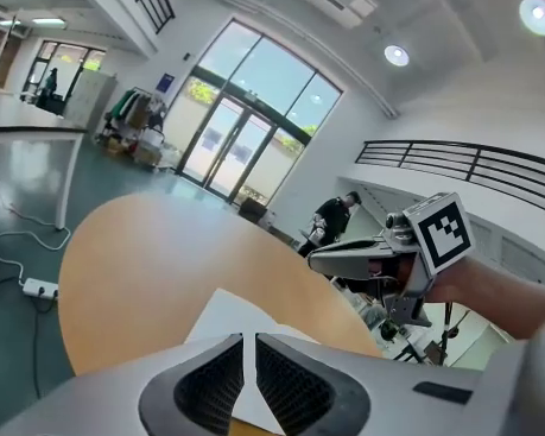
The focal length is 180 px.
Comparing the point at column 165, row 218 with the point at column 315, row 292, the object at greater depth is the point at column 315, row 292.
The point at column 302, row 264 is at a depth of 864 mm.
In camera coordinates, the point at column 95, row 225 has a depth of 252 mm.
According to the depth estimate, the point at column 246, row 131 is 4150 mm from the camera.
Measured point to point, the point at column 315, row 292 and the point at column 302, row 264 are 230 mm apart.
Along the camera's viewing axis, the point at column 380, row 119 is 4365 mm out.
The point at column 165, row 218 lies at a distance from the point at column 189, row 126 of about 4302 mm.
